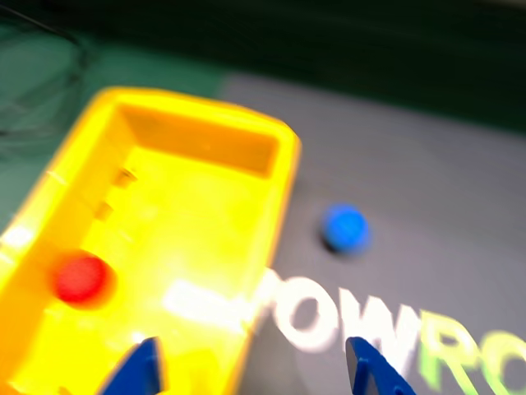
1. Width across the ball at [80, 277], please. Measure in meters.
About 0.032 meters.
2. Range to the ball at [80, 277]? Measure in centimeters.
About 18.5 centimeters.
